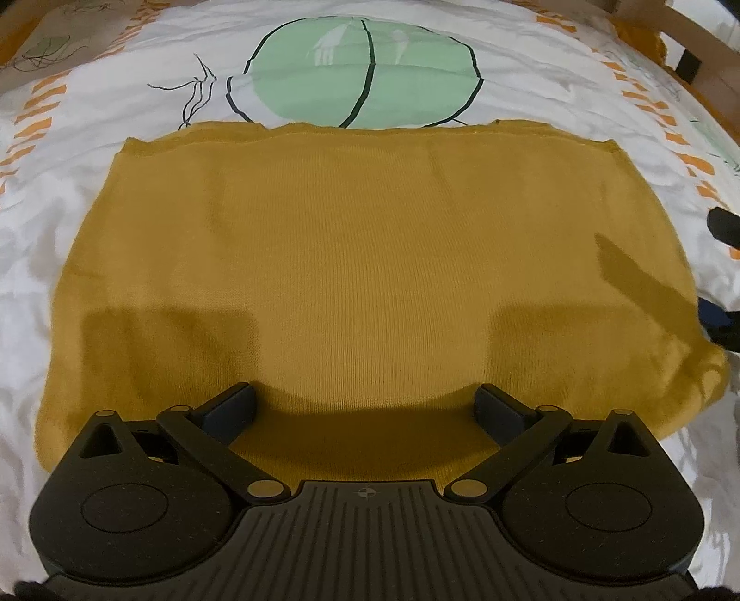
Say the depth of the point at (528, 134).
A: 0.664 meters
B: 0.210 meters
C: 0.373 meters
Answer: B
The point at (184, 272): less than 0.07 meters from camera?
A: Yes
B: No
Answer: B
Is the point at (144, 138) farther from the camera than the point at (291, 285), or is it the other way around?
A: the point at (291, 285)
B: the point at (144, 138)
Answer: B
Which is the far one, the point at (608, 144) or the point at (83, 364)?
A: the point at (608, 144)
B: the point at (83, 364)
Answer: A
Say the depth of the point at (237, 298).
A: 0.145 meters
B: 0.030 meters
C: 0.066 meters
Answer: A
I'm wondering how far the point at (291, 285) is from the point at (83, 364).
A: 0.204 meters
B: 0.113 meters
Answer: B
